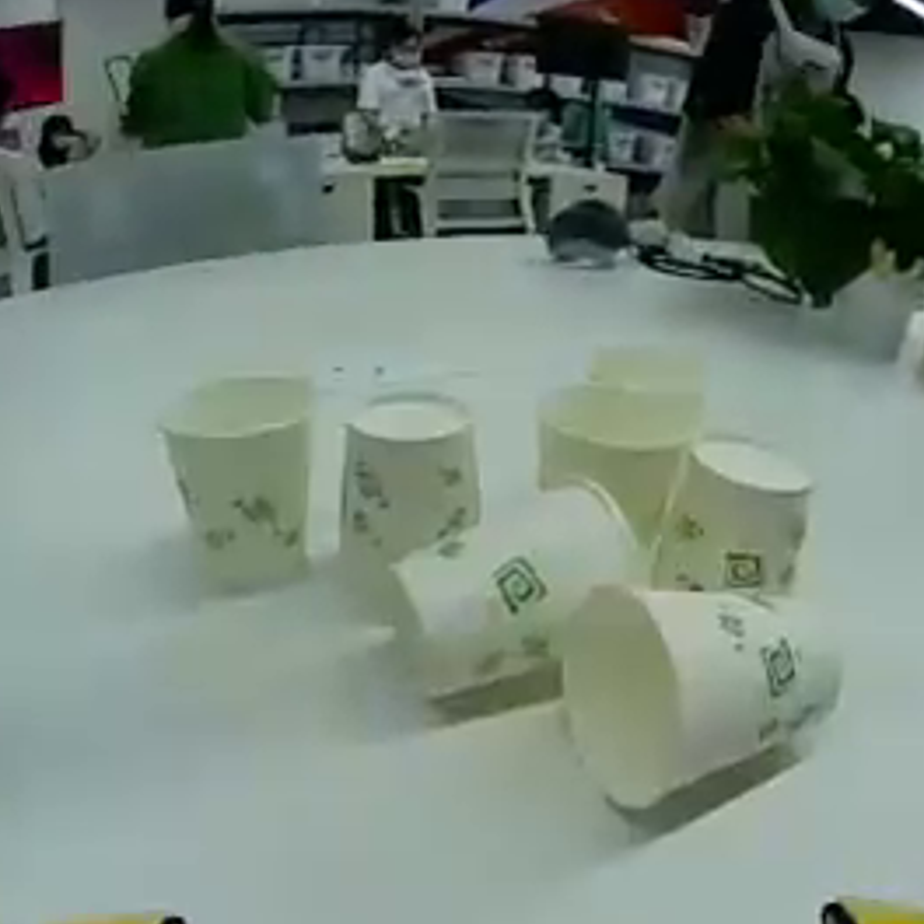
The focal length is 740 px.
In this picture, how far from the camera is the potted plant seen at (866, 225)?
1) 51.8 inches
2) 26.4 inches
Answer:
2)
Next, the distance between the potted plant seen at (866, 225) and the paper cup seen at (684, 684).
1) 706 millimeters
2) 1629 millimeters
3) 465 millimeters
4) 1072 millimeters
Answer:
1)
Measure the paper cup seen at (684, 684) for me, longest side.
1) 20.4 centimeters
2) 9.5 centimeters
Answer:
2)
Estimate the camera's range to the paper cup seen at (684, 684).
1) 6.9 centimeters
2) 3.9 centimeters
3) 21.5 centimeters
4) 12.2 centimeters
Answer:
3)
